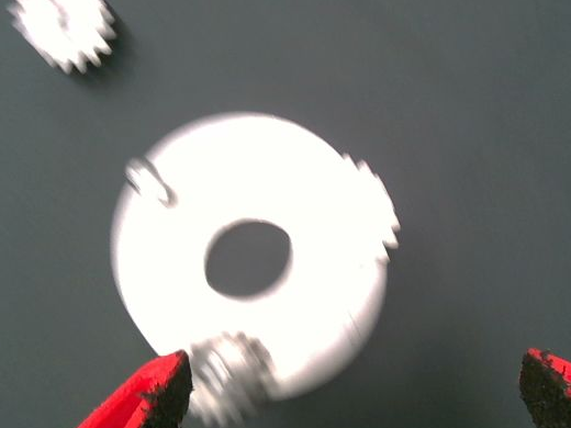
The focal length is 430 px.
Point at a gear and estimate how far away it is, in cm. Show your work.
Position in the image: (68, 30)
Opposite edges: (22, 35), (114, 35)
Size in pixels = 114 - 22 = 92 px
Physical size: about 4.7 cm
Distance from the camera = focal length * physical size / size in pixels = 430 * 4.7 / 92 = 22.0 cm
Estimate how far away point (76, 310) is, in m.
0.221
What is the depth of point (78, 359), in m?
0.220
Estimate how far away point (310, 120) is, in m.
0.218
